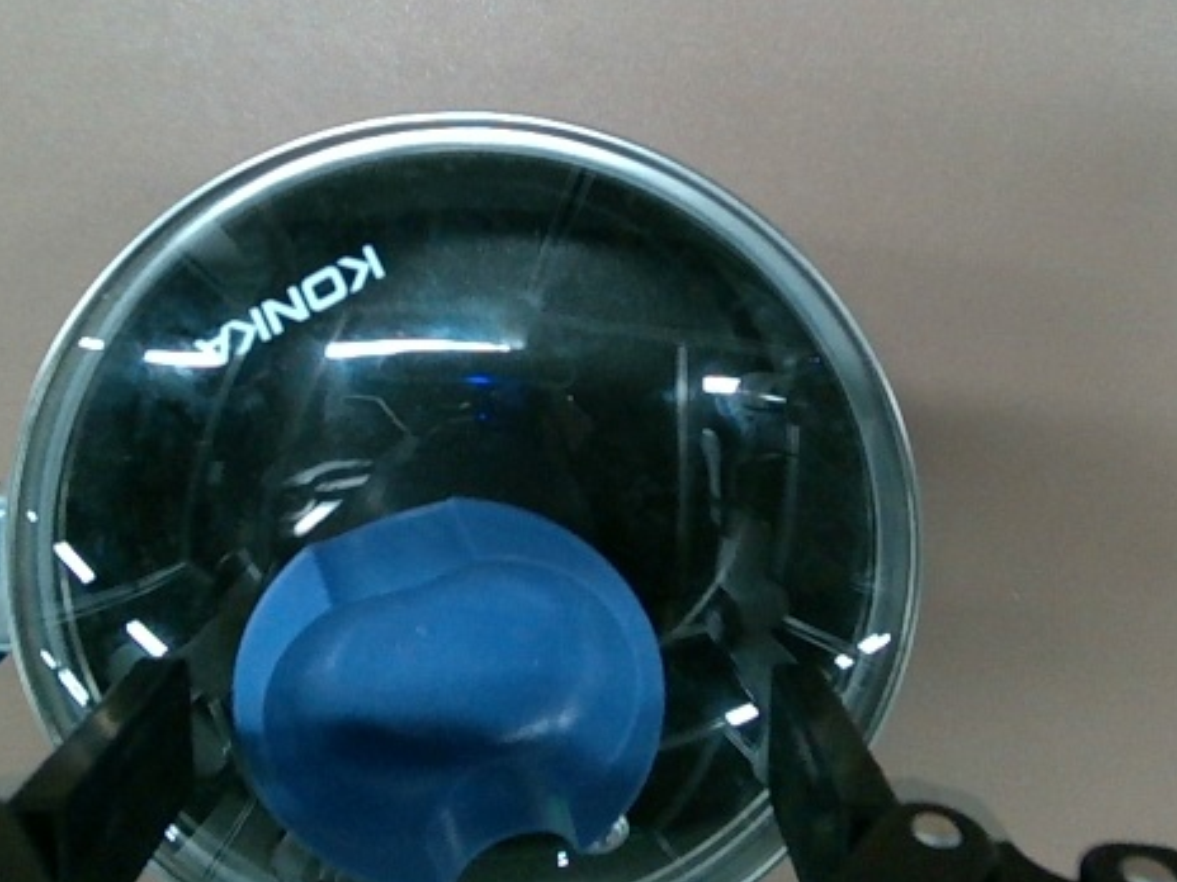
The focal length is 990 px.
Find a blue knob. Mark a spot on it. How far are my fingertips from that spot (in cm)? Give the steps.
Where the fingertips would meet: pixel (484, 681), depth ≈ 16.4 cm
Blue knob: pixel (450, 667), depth ≈ 13.7 cm
Ahead = object depth − fingertip depth = 13.7 − 16.4 = -2.7 cm
Right of the fingertips ≈ -0.3 cm
Down from the fingertips ≈ -1.2 cm
Straight-line distance = √(ahead² + right² + down²) = √((-2.7)² + (-0.3)² + (-1.2)²) = 3.0 cm
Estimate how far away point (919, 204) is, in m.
0.267
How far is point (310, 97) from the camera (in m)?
0.260
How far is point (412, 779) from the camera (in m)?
0.139
